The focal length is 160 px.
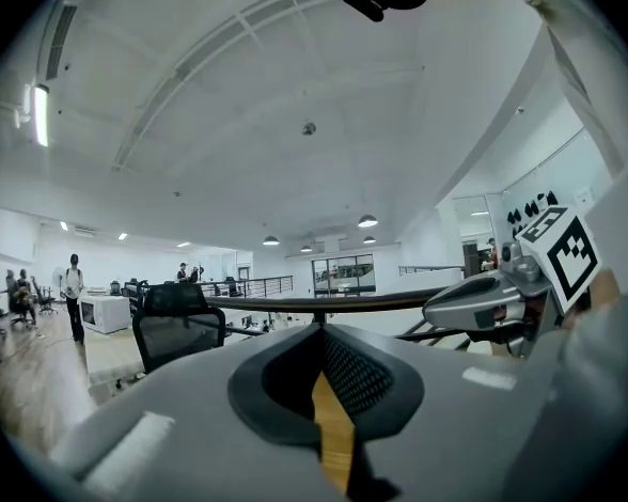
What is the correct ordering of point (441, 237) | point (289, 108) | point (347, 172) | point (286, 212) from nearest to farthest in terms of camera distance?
point (289, 108) < point (441, 237) < point (347, 172) < point (286, 212)

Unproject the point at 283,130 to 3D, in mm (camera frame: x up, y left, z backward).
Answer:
(2019, 526, -2317)

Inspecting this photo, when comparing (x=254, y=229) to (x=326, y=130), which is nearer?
(x=326, y=130)

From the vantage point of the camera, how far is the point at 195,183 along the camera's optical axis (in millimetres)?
3142

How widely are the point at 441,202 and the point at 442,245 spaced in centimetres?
88.1

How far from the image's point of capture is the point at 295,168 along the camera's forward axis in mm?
3259

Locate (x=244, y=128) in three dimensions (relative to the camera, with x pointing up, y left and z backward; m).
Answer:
(2.010, 1.170, -2.164)

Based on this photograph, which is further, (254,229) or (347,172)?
(254,229)

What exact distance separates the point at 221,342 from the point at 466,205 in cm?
446.6

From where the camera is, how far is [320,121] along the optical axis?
2170 mm

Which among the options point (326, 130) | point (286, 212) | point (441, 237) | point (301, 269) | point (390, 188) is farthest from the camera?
point (301, 269)

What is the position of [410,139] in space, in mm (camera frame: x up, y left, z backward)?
(2147, -1841, -2421)

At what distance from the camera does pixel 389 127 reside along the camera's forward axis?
224.9 centimetres

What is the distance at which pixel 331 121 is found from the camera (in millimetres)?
2176

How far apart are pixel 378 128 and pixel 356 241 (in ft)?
14.415

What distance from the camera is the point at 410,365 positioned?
0.048 m

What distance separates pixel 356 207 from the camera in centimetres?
501.4

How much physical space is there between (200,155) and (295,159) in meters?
1.890

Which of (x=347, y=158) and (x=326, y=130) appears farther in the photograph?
(x=347, y=158)

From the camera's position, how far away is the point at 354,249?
20.532 ft

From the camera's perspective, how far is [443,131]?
4.648ft

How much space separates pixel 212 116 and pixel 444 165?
136.98 inches

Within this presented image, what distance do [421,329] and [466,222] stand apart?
264.8 centimetres
